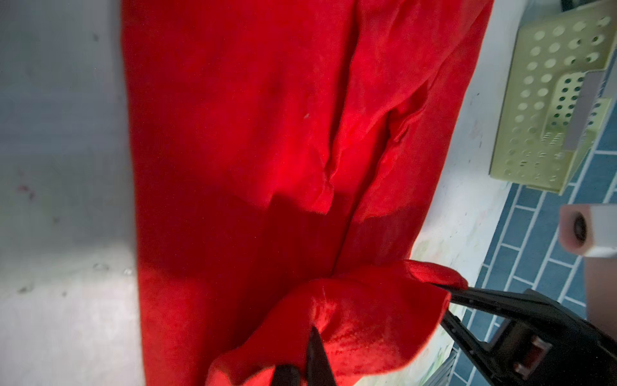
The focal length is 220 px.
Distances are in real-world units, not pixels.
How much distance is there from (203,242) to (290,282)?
60mm

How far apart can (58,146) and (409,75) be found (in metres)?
0.170

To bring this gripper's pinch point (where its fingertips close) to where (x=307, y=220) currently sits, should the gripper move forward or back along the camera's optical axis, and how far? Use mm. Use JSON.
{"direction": "forward", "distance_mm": 39}

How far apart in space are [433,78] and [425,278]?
0.473ft

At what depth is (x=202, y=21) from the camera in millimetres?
82

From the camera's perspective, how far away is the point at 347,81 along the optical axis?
0.117 meters

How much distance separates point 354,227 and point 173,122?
0.410 feet

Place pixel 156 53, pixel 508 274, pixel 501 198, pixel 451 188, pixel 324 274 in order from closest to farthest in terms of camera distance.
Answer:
pixel 156 53, pixel 324 274, pixel 451 188, pixel 501 198, pixel 508 274

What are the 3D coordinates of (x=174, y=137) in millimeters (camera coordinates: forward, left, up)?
(89, 53, 24)

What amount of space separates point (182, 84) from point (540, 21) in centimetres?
39.3

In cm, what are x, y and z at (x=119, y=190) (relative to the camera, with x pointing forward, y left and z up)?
(8.5, 7.3, 0.3)

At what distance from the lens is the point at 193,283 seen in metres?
0.110

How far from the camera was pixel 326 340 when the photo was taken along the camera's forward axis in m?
0.127

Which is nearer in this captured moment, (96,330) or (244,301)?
(96,330)

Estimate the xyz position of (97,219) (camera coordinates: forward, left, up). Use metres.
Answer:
(0.084, 0.080, -0.007)

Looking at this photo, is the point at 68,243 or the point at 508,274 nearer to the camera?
the point at 68,243

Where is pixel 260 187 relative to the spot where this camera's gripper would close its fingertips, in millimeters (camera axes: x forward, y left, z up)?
(16, 23, 56)

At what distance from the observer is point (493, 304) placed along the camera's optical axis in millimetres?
166

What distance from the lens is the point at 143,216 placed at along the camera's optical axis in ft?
0.299

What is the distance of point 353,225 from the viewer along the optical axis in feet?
0.517

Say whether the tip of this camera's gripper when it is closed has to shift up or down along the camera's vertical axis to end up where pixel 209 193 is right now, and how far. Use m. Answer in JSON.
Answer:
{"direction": "up", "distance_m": 0.053}

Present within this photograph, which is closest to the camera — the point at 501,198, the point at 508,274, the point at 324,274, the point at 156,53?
the point at 156,53

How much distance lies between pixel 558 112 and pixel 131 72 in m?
0.411

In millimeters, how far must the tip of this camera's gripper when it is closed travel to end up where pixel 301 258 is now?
47

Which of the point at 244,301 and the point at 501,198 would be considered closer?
the point at 244,301

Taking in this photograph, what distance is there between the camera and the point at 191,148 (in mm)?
93

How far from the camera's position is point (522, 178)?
31.2cm
